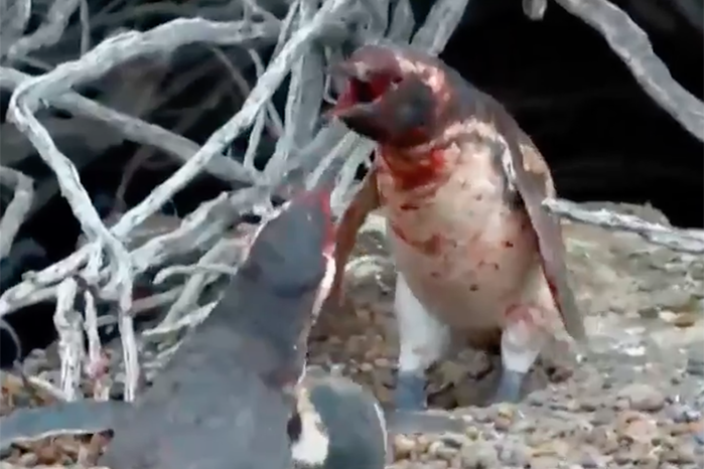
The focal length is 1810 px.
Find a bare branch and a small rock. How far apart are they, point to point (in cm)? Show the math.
Bare branch: at (68, 338), depth ~ 210.7 cm
Small rock: at (643, 398), depth ~ 228.1 cm
Difference in the image plane ~ 70.1 cm
Depth difference = 228.1 - 210.7 = 17.4 cm
Straight-line distance = sqrt(difference in the image plane**2 + depth difference**2) = sqrt(70.1**2 + 17.4**2) = 72.2 cm
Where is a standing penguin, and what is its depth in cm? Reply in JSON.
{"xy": [455, 217], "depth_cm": 227.4}
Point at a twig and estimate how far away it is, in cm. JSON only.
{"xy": [73, 190], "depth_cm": 215.3}
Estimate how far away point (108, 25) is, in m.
2.936
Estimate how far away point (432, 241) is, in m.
2.295
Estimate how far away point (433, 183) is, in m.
2.241
